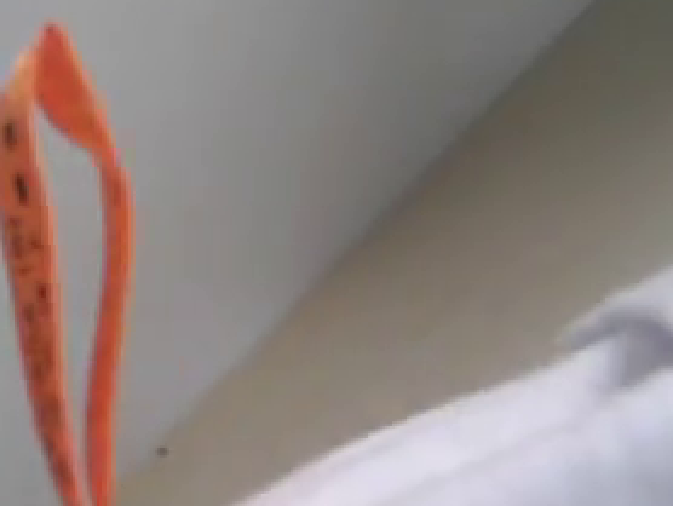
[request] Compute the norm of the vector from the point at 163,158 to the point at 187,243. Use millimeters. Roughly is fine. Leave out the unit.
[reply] 61
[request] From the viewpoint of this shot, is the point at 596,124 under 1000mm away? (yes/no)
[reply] Yes.
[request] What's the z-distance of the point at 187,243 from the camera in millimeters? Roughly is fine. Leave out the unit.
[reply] 719
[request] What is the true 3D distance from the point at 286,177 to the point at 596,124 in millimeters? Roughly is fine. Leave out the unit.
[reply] 177
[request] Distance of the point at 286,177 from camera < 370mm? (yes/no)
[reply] No.
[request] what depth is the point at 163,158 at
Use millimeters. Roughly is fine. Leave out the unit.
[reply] 684
